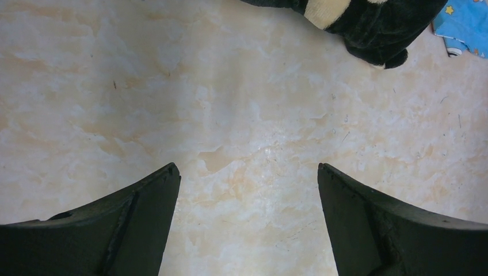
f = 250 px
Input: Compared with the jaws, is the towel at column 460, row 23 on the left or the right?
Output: right
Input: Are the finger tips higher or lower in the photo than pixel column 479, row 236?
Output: higher
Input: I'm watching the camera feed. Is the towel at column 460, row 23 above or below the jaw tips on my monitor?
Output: above
